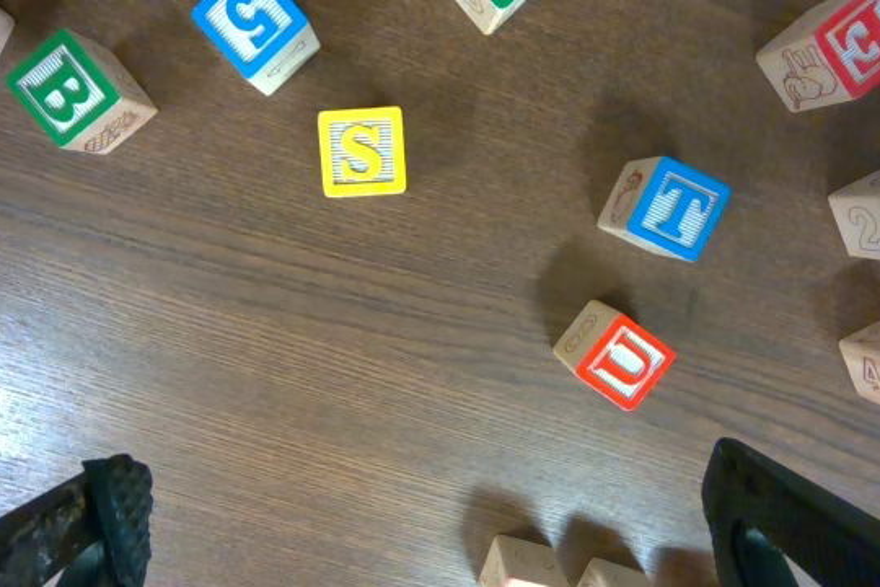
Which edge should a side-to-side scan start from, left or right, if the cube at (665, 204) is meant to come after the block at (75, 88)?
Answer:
Left.
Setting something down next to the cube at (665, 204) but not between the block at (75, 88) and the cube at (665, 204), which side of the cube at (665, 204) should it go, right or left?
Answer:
Right.
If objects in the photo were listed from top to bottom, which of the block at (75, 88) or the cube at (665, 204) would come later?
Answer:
The cube.
